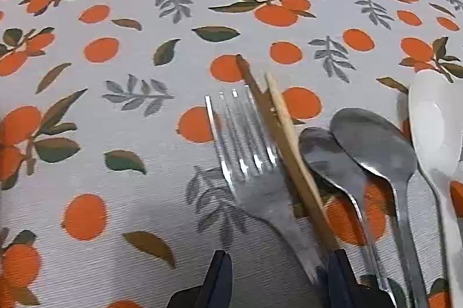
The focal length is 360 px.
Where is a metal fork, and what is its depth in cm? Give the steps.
Pixel: (251, 166)
Opposite edges: (237, 203), (285, 183)
Span in pixels = sqrt((285 - 237)**2 + (203 - 183)**2) = 52 px
True span ~ 2.3 cm
Depth = focal length * true span / span in pixels = 360 * 2.3 / 52 = 15.9 cm
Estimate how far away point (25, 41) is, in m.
0.174
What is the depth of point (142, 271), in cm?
12.7
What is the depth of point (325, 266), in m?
0.140
